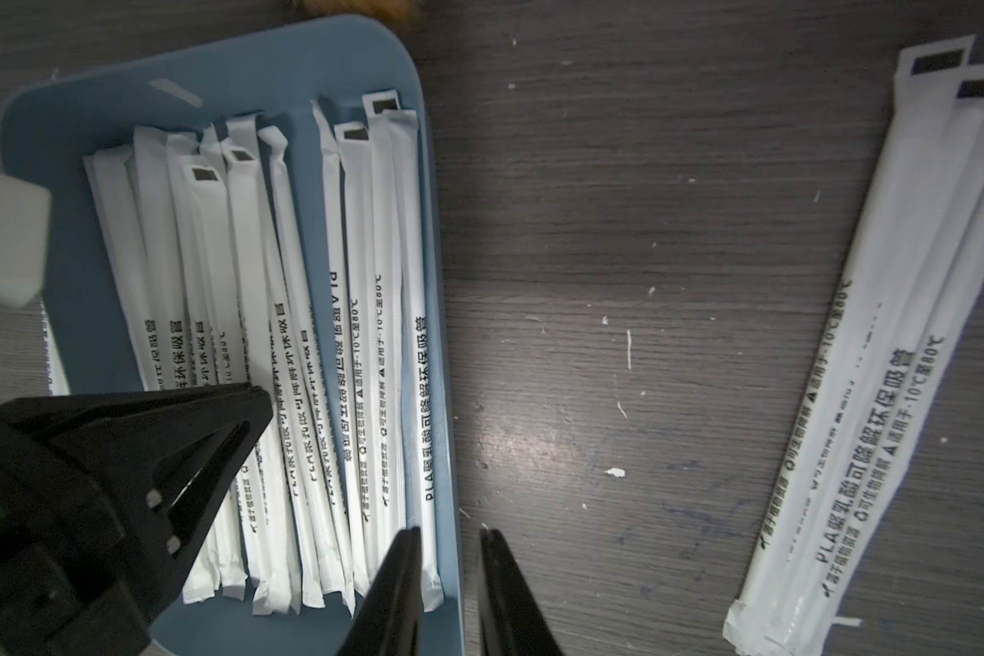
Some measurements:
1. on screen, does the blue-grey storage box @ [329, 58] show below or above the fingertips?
Above
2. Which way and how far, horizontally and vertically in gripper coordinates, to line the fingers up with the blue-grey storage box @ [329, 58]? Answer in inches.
1.9 inches left, 4.3 inches up
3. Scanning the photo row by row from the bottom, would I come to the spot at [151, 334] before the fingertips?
No
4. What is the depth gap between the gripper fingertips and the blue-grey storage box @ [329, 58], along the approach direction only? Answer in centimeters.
Roughly 9.7 centimeters
